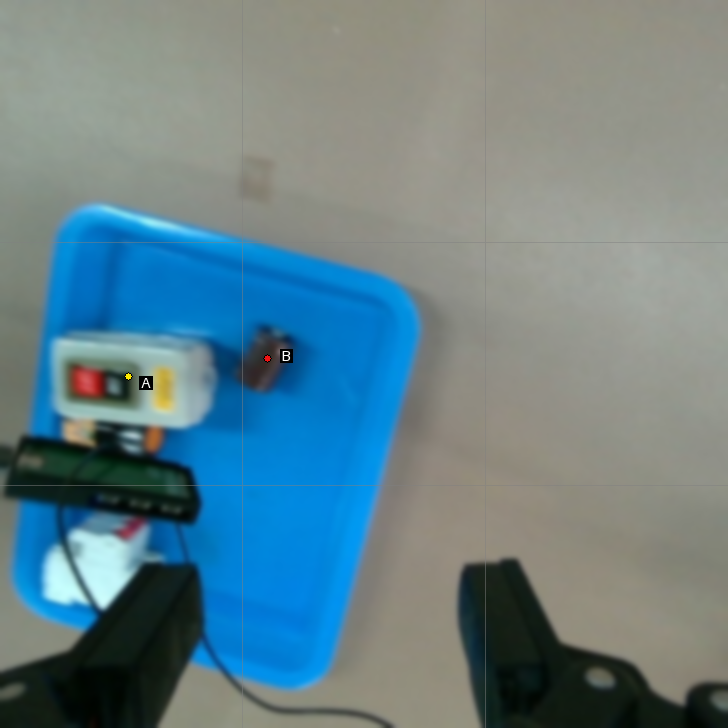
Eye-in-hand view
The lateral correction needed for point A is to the left.
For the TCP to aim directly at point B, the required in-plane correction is 61 millimeters left and 48 millimeters up.
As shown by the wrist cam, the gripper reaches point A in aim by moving up.
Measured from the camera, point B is 415 millimeters away.
